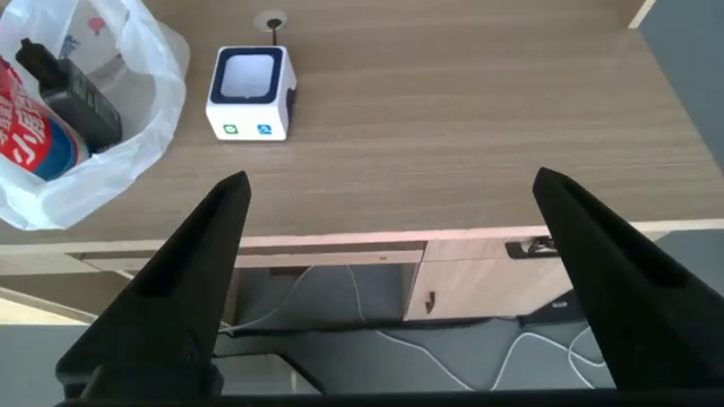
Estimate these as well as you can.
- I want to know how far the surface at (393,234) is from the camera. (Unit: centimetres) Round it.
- 44 cm
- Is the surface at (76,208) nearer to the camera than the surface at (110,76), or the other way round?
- the surface at (76,208)
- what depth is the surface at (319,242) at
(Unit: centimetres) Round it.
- 45 cm
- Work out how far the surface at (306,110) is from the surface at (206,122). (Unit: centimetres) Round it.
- 14 cm
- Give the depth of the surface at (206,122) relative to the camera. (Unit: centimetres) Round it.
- 51 cm
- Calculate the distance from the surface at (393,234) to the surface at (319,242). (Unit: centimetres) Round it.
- 9 cm
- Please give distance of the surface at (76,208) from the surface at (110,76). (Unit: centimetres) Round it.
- 23 cm
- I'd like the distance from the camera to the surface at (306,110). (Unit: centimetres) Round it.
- 52 cm
